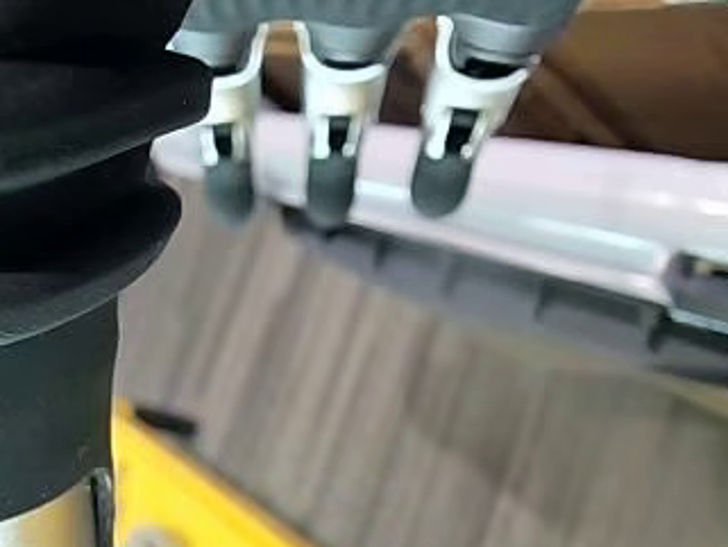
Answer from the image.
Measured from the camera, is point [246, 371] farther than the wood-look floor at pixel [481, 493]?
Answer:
Yes.
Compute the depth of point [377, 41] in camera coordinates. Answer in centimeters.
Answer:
Approx. 13.5 centimeters.
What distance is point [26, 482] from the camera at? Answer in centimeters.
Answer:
Approx. 6.9 centimeters.
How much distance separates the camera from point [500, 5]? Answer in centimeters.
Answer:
Approx. 10.7 centimeters.
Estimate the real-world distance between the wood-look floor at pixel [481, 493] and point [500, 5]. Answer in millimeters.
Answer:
Approx. 583 millimeters.
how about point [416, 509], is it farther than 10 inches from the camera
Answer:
Yes.
